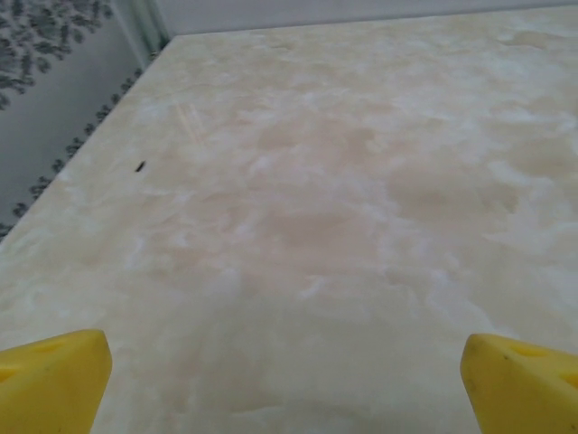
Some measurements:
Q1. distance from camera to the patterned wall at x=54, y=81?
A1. 35.3cm.

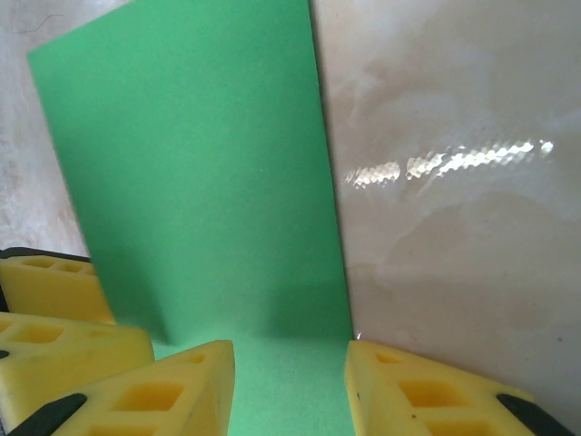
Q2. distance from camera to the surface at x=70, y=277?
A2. 13.0cm.

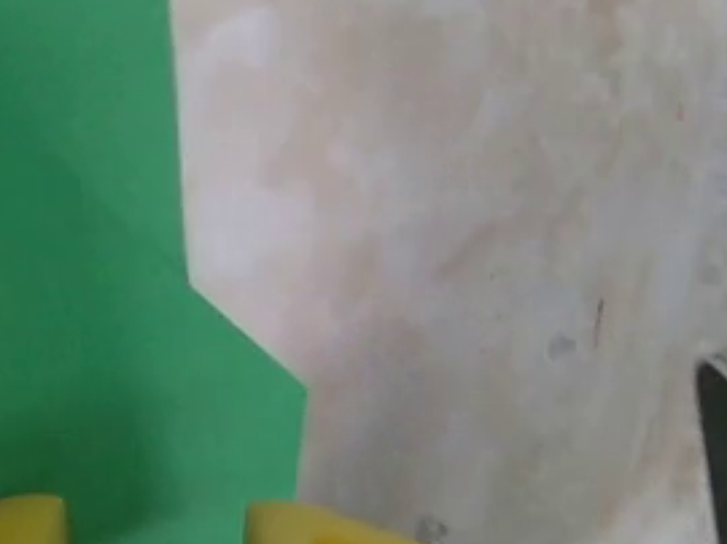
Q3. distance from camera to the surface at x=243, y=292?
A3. 12.7cm.

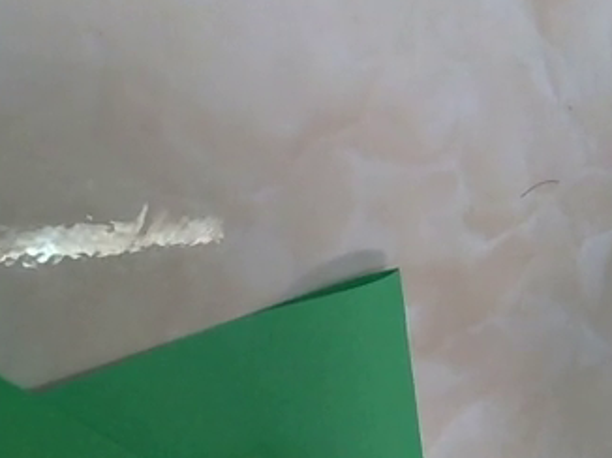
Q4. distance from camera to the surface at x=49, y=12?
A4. 7.6cm.

